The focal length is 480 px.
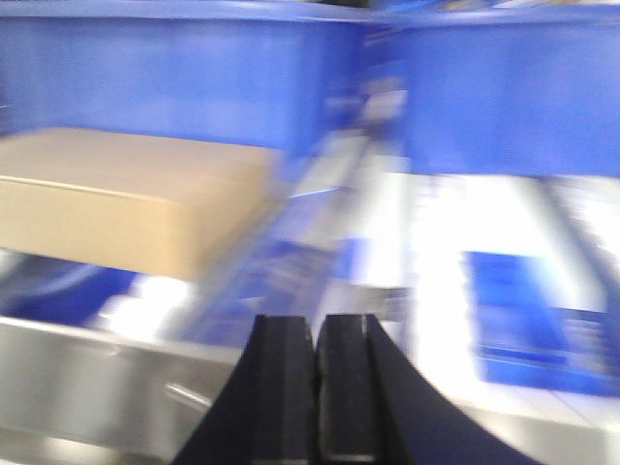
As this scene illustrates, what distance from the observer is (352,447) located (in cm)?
7.5

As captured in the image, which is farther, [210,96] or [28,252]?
[210,96]

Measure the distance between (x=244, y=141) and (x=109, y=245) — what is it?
19.0 cm

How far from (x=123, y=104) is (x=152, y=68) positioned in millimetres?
53

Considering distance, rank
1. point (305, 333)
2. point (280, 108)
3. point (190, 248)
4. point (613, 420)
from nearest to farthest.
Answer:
point (305, 333) < point (613, 420) < point (190, 248) < point (280, 108)

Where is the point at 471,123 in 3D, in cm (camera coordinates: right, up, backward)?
(18.1, 10.5, -54.0)

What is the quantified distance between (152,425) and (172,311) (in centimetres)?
7.1

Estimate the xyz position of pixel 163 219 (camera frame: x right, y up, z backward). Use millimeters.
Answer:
(-95, -2, -313)

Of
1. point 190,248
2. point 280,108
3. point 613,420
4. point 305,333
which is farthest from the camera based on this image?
point 280,108

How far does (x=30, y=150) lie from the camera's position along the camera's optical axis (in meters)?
0.421

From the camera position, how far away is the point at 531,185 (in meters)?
0.532

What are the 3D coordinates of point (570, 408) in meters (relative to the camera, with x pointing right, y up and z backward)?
(0.118, -0.087, -0.220)

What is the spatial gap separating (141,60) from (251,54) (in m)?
0.111

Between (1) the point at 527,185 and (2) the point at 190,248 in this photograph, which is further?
(1) the point at 527,185

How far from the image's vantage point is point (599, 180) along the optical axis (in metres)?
0.536

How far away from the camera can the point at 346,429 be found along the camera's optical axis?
79mm

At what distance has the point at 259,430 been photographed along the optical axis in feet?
0.245

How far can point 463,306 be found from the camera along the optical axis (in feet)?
1.026

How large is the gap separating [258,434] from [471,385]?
18.8cm

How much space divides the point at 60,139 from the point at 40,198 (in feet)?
0.493

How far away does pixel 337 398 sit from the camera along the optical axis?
0.282 feet

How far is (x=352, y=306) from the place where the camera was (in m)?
0.307

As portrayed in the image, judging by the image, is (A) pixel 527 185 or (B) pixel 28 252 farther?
(A) pixel 527 185
